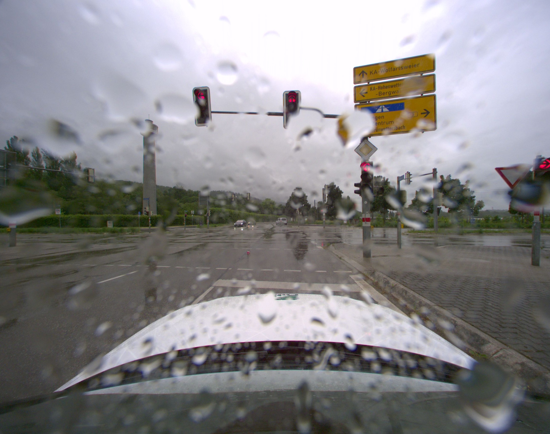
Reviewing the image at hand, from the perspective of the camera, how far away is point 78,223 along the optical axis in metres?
40.1

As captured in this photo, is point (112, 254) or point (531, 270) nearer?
point (531, 270)

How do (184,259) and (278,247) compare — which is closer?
(184,259)

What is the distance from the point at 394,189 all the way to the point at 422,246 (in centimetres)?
3213

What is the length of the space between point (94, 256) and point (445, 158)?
1444 cm

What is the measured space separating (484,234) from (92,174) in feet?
109

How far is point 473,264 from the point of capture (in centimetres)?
622

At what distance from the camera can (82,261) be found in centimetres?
796

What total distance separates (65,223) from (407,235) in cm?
5647

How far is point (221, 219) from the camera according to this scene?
5055cm

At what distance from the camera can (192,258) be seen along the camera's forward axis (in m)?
7.84

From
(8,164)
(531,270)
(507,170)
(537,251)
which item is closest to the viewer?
(531,270)

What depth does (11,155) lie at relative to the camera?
13298mm

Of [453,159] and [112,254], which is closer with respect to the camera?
[453,159]

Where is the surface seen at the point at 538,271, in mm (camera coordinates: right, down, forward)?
(7099, 1512, 5638)

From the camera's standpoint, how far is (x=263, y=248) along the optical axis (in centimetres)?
1003

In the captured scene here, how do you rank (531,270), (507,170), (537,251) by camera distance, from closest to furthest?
(531,270) → (507,170) → (537,251)

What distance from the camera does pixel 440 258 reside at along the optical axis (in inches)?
287

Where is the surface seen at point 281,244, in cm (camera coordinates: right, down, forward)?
(18, 162, 1192)

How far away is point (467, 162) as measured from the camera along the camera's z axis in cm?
724

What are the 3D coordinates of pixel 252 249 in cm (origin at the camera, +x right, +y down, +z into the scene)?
(-126, 163, 992)

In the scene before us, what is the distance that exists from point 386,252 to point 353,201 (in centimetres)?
277

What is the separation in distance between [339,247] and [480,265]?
4838 mm
